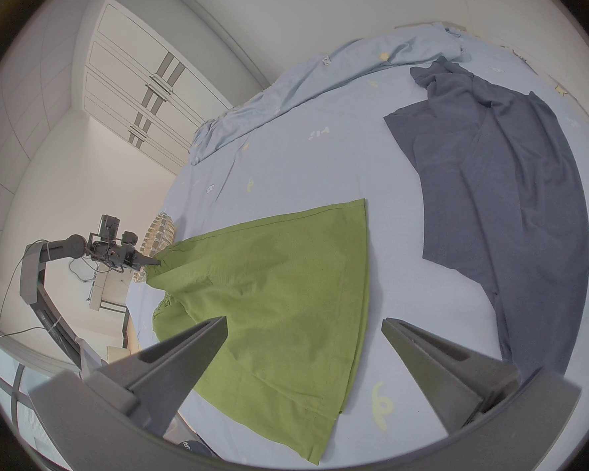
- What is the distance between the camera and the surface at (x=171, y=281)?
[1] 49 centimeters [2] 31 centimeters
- 2
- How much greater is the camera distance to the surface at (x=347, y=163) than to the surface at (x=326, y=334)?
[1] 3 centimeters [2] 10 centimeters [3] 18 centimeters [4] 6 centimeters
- 2
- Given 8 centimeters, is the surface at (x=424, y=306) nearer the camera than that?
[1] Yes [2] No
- 2
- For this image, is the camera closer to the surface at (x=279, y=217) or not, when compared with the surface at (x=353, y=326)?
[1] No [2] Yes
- 1
